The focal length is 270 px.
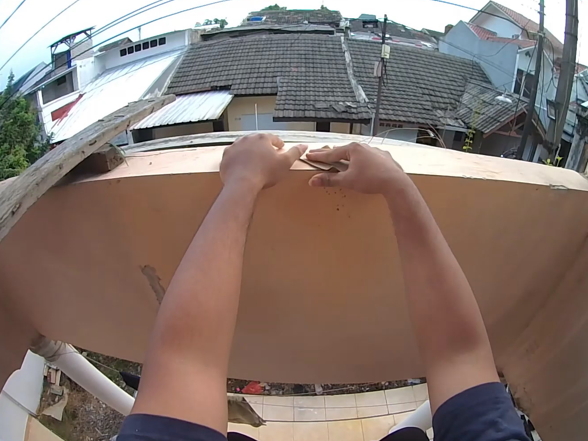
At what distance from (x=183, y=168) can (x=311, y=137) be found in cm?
98.5

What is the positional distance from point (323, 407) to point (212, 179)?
3625mm

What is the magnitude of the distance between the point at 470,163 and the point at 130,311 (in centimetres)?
88.2

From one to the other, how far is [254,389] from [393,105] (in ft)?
29.856

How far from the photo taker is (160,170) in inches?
17.66

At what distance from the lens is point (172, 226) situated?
1.728 ft

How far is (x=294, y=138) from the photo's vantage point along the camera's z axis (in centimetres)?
135.0

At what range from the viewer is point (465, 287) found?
28.0cm

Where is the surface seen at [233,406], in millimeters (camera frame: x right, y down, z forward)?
(-381, 1064, 1276)

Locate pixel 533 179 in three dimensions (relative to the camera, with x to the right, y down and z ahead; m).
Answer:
(0.516, -0.092, 0.418)

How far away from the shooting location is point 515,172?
17.55 inches

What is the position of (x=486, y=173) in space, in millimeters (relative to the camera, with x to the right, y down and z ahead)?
(373, -94, 431)

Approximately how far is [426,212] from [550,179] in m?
0.439

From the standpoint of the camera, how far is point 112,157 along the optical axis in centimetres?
48.1

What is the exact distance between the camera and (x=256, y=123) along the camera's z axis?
9.146 metres

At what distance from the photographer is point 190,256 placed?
11.44 inches

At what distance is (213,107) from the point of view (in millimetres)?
9169
